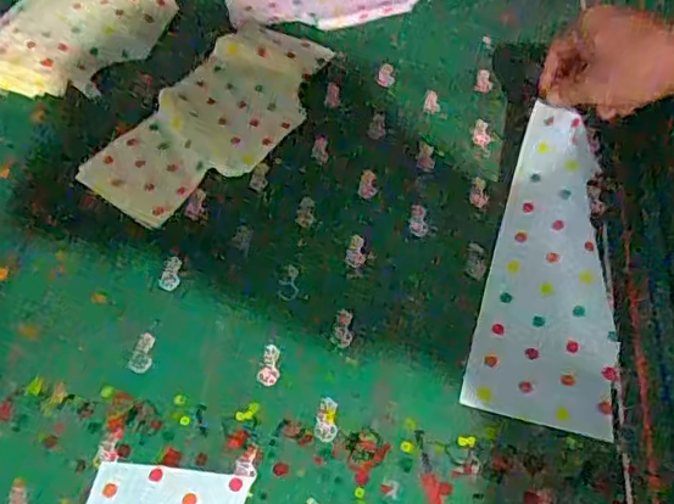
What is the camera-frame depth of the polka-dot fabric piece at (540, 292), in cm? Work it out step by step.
Edge pixels: (579, 114), (510, 419)
Physical span across the line of sight ≈ 25.3 cm
Apparent span = √((579 − 510)² + (419 − 114)²) = 313 px
Focal length ≈ 710 px
Distance from the camera = focal length × physical span ÷ apparent span = 710 × 25.3 ÷ 313 = 57.4 cm
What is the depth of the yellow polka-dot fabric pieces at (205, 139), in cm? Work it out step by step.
Edge pixels: (121, 213), (308, 40)
Physical span across the line of sight ≈ 25.4 cm
Apparent span = √((308 − 121)² + (213 − 40)²) = 255 px
Distance from the camera = focal length × physical span ÷ apparent span = 710 × 25.4 ÷ 255 = 70.7 cm
